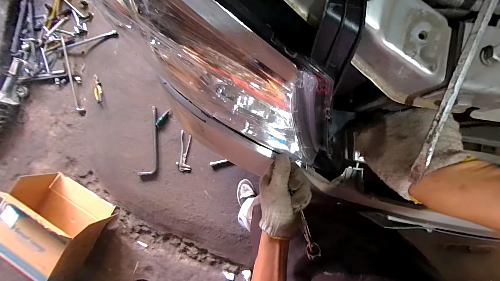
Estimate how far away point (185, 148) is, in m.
1.347
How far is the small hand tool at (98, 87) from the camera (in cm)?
149.2
